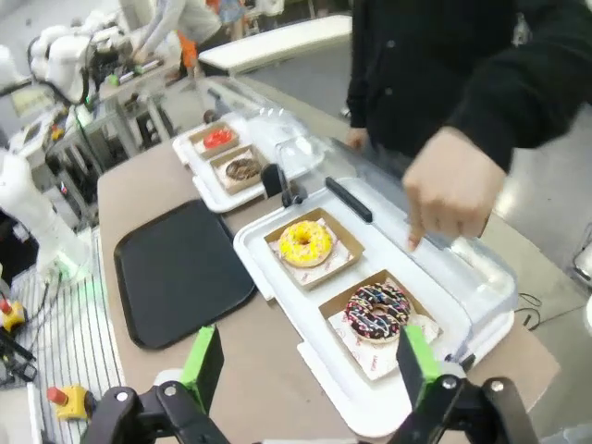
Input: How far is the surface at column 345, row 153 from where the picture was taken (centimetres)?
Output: Close to 52 centimetres.
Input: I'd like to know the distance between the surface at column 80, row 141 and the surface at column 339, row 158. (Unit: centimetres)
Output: ~206 centimetres
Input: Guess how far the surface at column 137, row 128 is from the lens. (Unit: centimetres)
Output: That's 255 centimetres.
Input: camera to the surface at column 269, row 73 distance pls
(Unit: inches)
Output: I'd say 151 inches.
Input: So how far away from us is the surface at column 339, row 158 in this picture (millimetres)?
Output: Looks like 503 millimetres.
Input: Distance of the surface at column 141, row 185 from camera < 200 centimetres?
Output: yes
